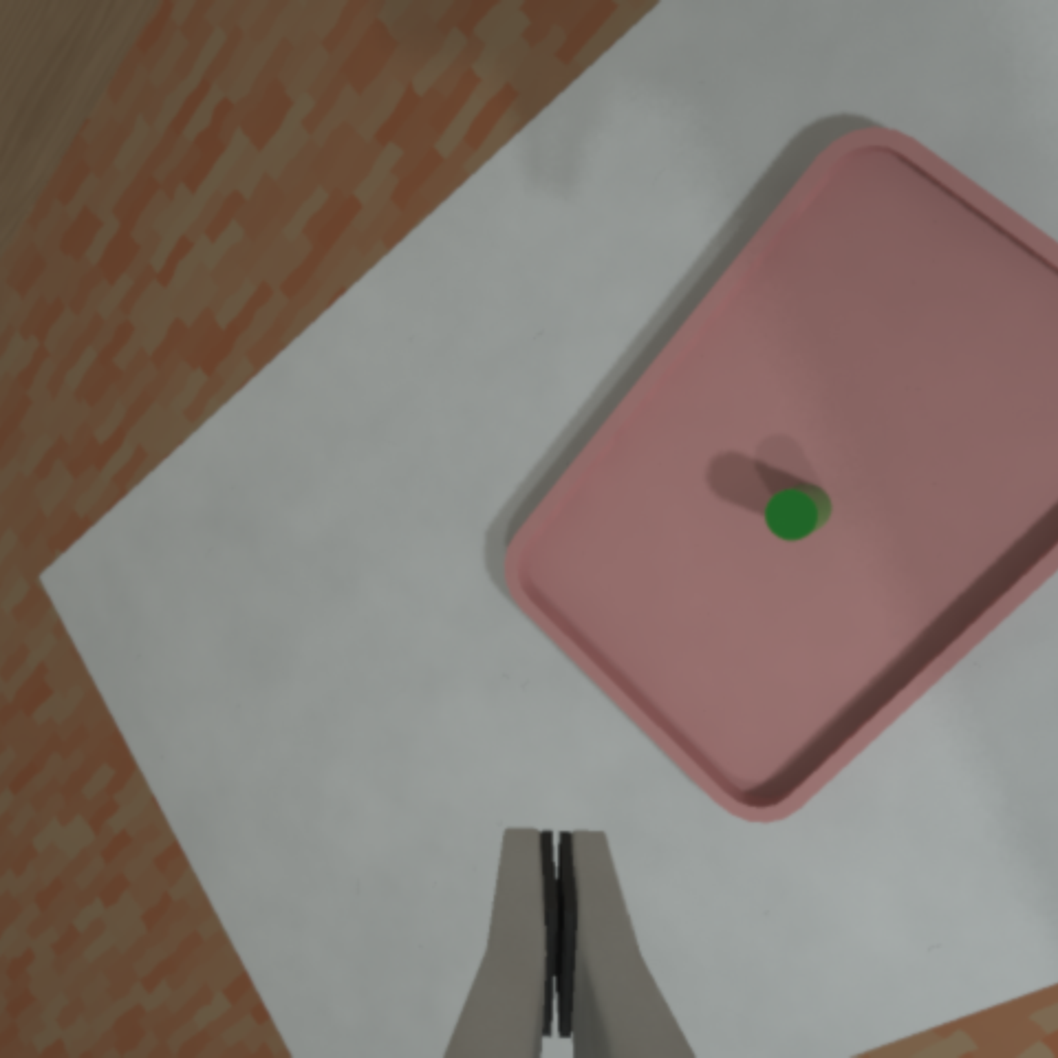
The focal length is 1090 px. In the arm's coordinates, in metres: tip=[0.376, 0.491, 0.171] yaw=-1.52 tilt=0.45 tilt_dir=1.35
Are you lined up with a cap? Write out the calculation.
Cap: pixel (799, 512)
Going straight down, the gripper lands at: (821, 613)
Error right in the image ≈ -0.006 m
Error up in the image ≈ 0.039 m
Image right, in the arm's axes = (cos(yaw), sin(yaw)) = (cos(-1.52), sin(-1.52)) = (0.051, -0.999)
Image up, in the arm's axes = (-sin(yaw), cos(yaw)) = (0.999, 0.051)
Move = error right × image right + error up × image up = -0.006 × (0.051, -0.999) + 0.039 × (0.999, 0.051) = (0.039, 0.008) m
Target = tip + move = (0.376, 0.491) + (0.039, 0.008) = (0.415, 0.499) m
Distance to move = √(0.039² + 0.008²) = 0.040 m
Lined up (within 0.02 m)? 0.040 ≥ 0.02, so no
